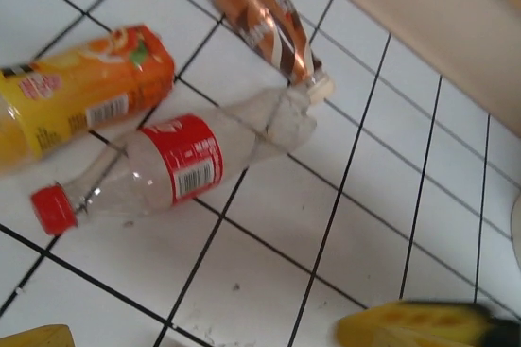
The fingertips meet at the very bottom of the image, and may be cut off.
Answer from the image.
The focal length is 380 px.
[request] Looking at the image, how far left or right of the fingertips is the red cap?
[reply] Maybe 103 millimeters to the left.
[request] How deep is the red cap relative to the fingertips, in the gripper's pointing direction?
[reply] 134 millimeters along the approach axis.
